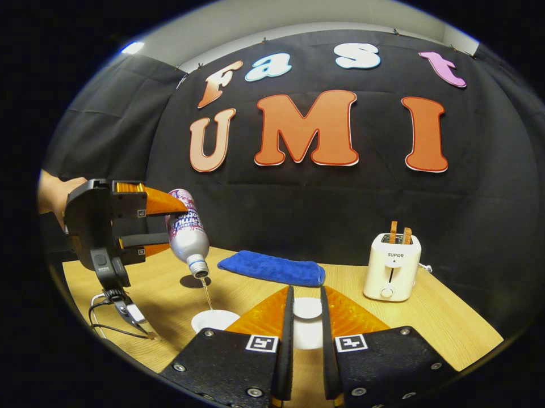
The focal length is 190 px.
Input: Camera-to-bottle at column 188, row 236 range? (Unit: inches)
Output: 9.1 inches
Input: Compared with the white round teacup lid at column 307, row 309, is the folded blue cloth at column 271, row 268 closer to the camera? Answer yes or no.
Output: no
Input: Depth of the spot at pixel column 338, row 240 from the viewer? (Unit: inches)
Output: 22.3 inches
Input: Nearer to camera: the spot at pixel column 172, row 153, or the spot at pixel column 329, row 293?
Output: the spot at pixel column 329, row 293
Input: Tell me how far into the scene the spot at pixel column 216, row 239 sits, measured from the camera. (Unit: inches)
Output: 31.8 inches
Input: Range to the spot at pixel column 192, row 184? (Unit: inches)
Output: 34.1 inches
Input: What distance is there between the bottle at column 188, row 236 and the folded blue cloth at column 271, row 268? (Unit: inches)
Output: 15.5 inches
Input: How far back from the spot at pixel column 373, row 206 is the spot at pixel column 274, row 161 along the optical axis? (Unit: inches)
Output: 5.7 inches
